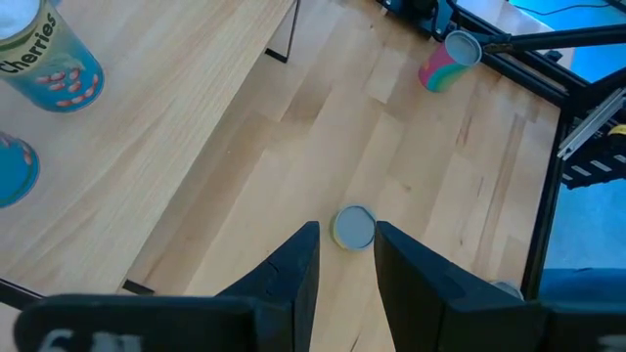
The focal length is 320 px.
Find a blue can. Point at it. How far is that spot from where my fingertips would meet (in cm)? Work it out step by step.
Where the fingertips would meet: at (345, 234), depth ≈ 11.0 cm
Blue can: at (15, 170), depth ≈ 25.3 cm
Ahead = object depth - fingertip depth = 25.3 - 11.0 = 14.3 cm
Right of the fingertips ≈ -25.3 cm
Down from the fingertips ≈ -2.6 cm
Straight-line distance = √(ahead² + right² + down²) = √(14.3² + (-25.3)² + (-2.6)²) = 29.2 cm
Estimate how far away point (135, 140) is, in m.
0.303
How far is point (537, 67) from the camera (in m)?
0.627
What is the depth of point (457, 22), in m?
0.612
